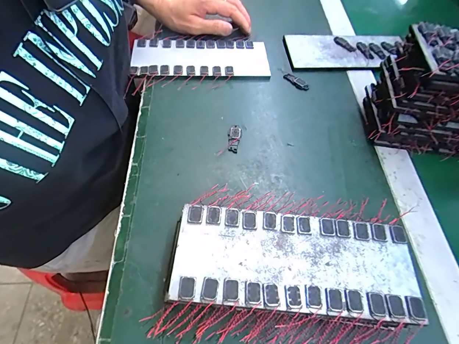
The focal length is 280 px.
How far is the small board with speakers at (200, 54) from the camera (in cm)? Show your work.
Opposite edges: (131, 56), (267, 58)
Physical span ≈ 20.3 cm
Apparent span = √((267 − 131)² + (58 − 56)²) = 136 px
Depth = focal length × physical span ÷ apparent span = 280 × 20.3 ÷ 136 = 41.8 cm
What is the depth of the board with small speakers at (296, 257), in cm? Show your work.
Opposite edges: (173, 252), (416, 277)
Physical span ≈ 20.4 cm
Apparent span = √((416 − 173)² + (277 − 252)²) = 244 px
Depth = focal length × physical span ÷ apparent span = 280 × 20.4 ÷ 244 = 23.4 cm
